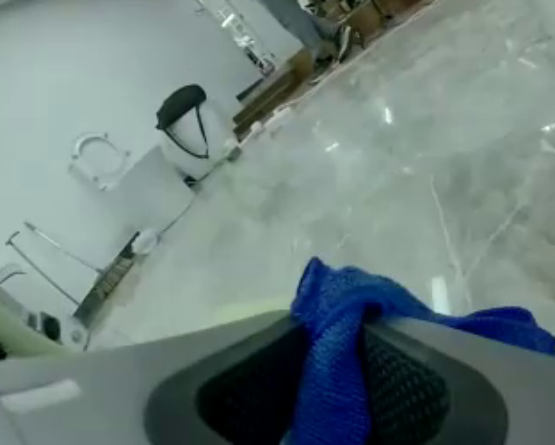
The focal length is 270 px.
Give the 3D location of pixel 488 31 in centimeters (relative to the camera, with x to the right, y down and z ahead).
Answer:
(45.1, -41.5, 37.9)

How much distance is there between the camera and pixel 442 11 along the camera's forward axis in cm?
78.6

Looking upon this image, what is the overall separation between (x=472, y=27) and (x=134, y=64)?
302.2 centimetres

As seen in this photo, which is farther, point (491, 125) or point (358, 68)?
point (358, 68)

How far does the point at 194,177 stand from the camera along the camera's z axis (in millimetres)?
2198

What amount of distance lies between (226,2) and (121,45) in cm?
246.6

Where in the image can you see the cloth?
(335, 403)

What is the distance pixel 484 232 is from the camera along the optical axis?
178 millimetres

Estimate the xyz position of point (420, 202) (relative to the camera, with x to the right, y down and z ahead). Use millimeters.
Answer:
(151, -19, 257)

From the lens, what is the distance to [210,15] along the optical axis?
3.474 m

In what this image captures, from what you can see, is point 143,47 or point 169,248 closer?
point 169,248

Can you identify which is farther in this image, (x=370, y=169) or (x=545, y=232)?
(x=370, y=169)

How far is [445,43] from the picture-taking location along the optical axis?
0.512 m

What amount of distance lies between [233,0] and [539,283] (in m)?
5.170

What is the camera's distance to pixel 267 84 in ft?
9.294

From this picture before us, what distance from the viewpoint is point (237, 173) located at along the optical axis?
1.195m

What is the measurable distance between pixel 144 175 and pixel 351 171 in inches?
53.08

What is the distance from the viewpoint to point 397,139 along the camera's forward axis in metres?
0.377
